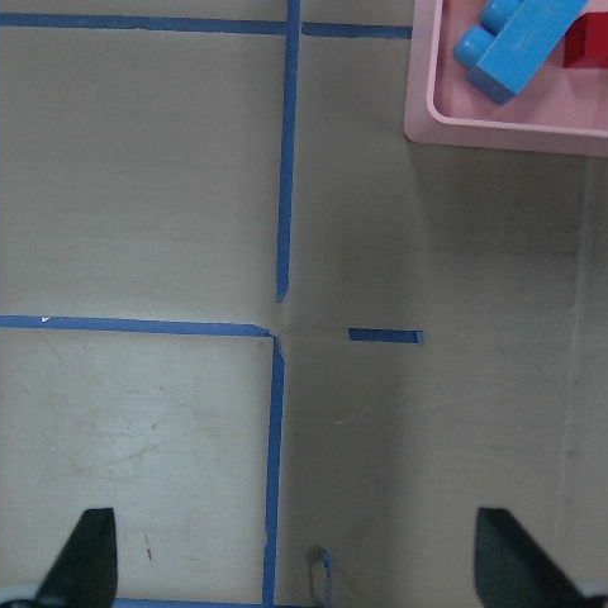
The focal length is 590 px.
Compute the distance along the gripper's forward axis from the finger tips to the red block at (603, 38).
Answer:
Around 11.4 in.
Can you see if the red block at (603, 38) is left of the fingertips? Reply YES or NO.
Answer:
NO.
